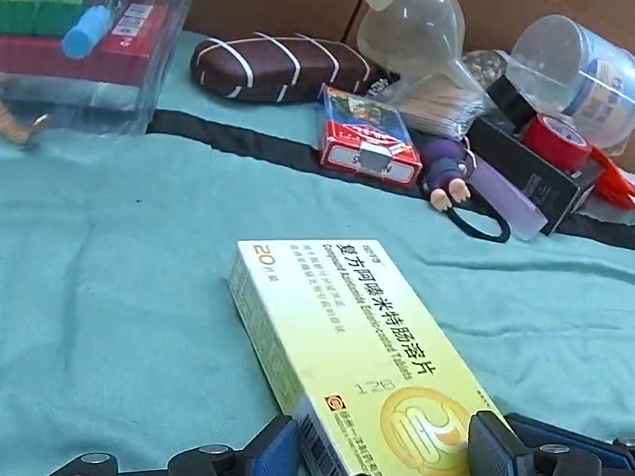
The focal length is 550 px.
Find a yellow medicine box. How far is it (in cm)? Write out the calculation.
Position in the image: (367, 341)
Endpoints: (280, 408), (443, 332)
Span in pixels = sqrt((443 - 280)**2 + (408 - 332)**2) = 180 px
Real span ~ 6.0 cm
Depth = focal length * real span / span in pixels = 550 * 6.0 / 180 = 18.3 cm
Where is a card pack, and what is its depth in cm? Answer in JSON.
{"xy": [367, 139], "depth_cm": 32.0}
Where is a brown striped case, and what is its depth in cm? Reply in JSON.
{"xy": [280, 58], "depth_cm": 32.7}
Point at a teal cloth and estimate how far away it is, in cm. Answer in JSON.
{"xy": [4, 276], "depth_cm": 16.5}
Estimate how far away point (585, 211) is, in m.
0.43
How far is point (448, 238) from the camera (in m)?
0.31
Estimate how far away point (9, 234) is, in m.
0.18
